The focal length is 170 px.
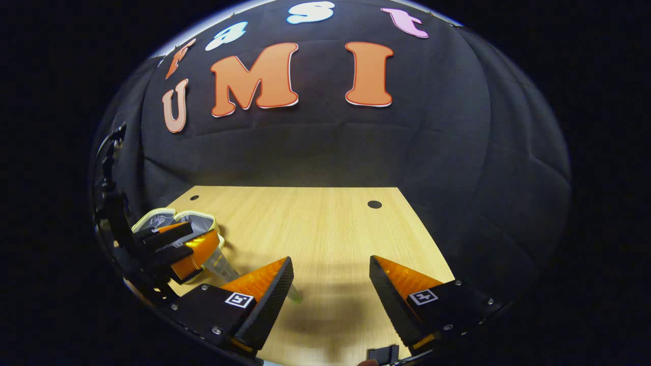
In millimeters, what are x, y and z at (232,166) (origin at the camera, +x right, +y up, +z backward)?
(-403, 106, -619)

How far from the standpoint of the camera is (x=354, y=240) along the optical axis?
413 mm

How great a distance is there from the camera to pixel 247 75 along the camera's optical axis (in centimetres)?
38.0

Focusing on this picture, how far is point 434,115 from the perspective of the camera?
0.45 metres

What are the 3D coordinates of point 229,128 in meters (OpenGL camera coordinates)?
(-0.369, 0.260, -0.507)

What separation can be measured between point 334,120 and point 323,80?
16.3 centimetres

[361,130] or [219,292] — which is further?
[361,130]

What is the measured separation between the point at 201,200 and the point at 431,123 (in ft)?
3.39

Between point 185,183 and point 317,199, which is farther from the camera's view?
point 185,183

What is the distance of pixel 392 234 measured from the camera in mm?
425

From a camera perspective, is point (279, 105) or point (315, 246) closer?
point (315, 246)

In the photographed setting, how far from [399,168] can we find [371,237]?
352 millimetres

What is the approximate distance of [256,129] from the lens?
1.698 feet

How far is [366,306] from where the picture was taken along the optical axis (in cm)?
23.1

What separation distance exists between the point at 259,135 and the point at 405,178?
61.4 centimetres

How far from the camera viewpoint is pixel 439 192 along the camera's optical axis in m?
0.65

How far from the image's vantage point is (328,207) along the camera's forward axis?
554mm

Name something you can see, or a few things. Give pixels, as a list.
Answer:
- suitcase [168,221]
